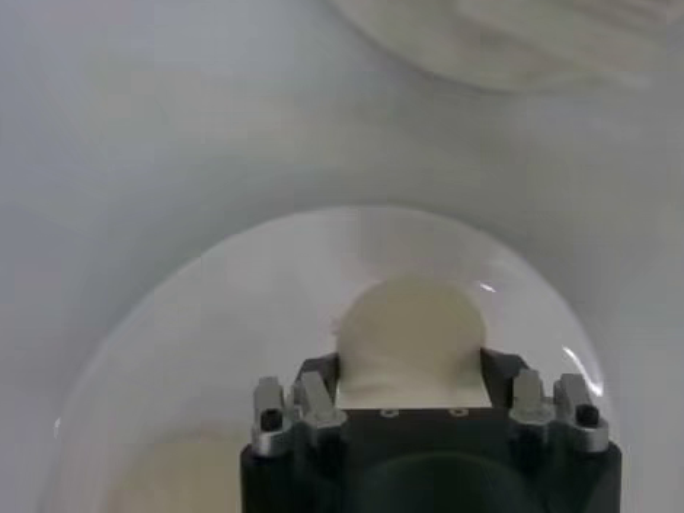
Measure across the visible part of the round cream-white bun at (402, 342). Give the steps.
Physical span ≈ 7.0 cm
Edges: (336, 342), (485, 342)
Apparent span = 485 − 336 = 149 px
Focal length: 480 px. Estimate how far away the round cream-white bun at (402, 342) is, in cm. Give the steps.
Distance from the camera = focal length × physical span / apparent span = 480 × 7.0 / 149 = 22.6 cm
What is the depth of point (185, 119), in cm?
25.3
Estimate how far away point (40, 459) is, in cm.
23.2
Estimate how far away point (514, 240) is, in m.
0.303
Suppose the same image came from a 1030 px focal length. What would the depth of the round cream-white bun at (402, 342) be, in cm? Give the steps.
Distance from the camera = focal length × physical span / apparent span = 1030 × 7.0 / 149 = 48.4 cm
